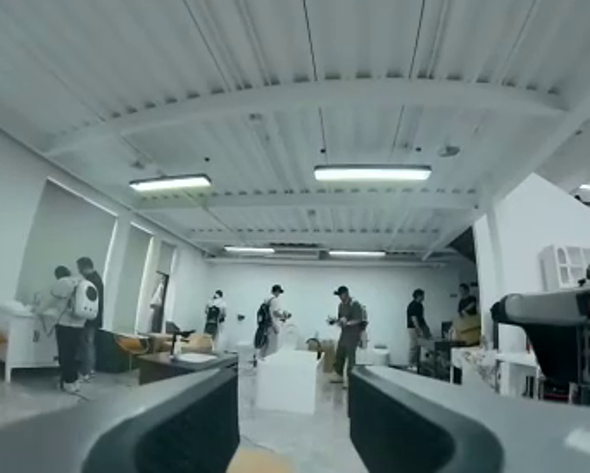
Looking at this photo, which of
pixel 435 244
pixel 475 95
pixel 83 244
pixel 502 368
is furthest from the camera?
pixel 435 244

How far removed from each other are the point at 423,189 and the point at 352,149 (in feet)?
4.402

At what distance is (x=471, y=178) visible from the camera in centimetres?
293.7

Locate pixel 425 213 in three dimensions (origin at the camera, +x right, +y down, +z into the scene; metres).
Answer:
(2.146, -0.391, 4.028)

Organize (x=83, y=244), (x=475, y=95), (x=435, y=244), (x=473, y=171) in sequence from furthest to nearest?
(x=435, y=244) → (x=83, y=244) → (x=473, y=171) → (x=475, y=95)

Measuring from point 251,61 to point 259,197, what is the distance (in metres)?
2.228

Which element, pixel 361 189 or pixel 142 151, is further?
pixel 361 189

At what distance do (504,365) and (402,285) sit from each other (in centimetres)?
291.2

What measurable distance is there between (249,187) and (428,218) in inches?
119.73

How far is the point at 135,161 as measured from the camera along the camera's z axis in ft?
8.234

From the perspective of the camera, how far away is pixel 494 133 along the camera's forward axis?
211.7 cm

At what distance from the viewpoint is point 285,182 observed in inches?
137.22

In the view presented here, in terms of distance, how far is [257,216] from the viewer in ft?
15.019

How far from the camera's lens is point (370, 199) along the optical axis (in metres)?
3.531

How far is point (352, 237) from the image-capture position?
4.981 m

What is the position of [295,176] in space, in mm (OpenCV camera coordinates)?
(12, -781, 3362)

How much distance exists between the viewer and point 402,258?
202.67 inches

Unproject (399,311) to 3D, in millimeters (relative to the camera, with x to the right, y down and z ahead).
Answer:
(2093, 1502, 4895)

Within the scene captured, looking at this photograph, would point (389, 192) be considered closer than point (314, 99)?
No

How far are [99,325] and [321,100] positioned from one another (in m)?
3.626

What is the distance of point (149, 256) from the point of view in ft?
16.021

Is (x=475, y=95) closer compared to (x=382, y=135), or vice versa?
(x=475, y=95)

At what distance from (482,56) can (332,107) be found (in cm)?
126.1
